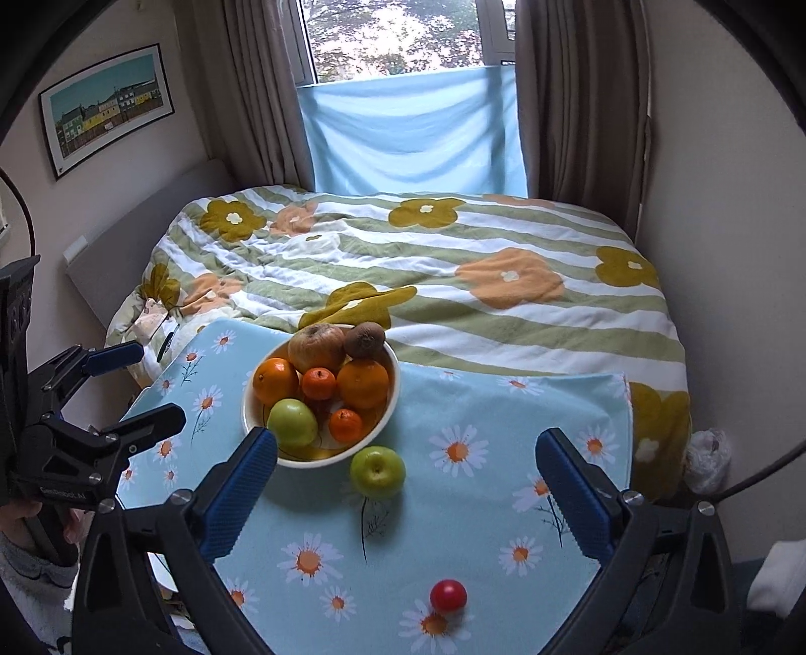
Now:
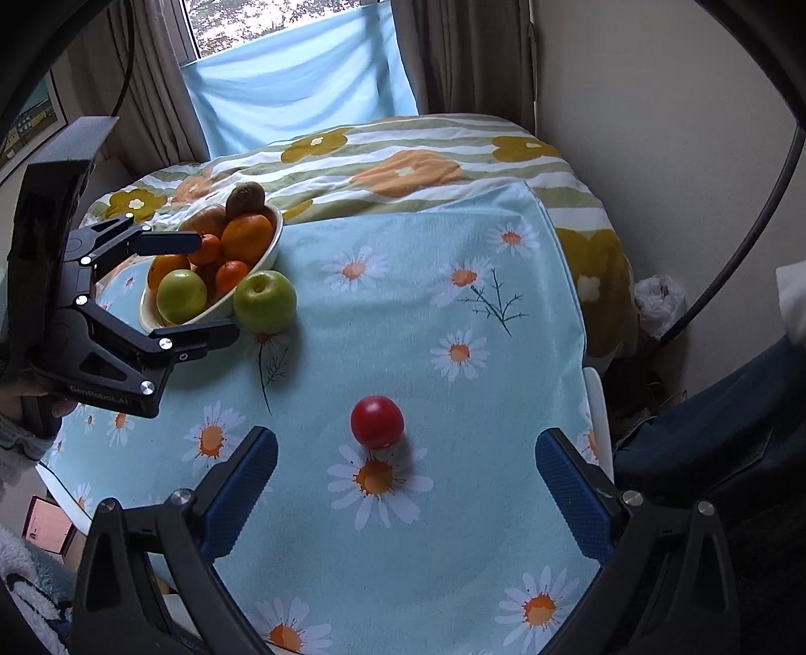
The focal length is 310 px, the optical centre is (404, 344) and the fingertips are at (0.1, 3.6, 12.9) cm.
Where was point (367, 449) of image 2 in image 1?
[435, 606]
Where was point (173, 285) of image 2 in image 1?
[285, 418]
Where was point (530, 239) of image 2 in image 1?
[609, 451]
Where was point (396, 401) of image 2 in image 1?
[465, 584]
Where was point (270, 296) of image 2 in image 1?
[385, 482]
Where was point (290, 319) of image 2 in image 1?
[396, 492]
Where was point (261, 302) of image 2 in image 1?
[377, 485]
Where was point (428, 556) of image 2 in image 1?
out of view
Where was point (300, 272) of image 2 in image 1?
[409, 434]
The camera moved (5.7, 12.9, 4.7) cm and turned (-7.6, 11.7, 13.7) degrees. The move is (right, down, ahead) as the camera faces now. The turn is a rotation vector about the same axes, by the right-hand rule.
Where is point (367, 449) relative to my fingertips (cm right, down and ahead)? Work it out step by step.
Match in image 1: (435, 606)
Lens distortion: too large to triangulate
Depth ≈ 18.5 cm
Right of the camera ≈ -2.3 cm
Down from the camera ≈ 6.6 cm
Offset = (right, down, depth) - fingertips = (-2.3, 6.6, 18.5) - (0.1, 3.6, 12.9) = (-2.4, 3.0, 5.6) cm
If I closed now, would that point be between the fingertips? no
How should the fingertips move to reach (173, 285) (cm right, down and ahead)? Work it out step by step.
Match in image 1: (285, 418)
Lens distortion: too large to triangulate
Depth ≈ 22.5 cm
Right of the camera ≈ -21.5 cm
Down from the camera ≈ -5.5 cm
Offset = (right, down, depth) - fingertips = (-21.5, -5.5, 22.5) - (0.1, 3.6, 12.9) = (-21.6, -9.1, 9.6) cm
If I closed now, would that point be between the fingertips? no
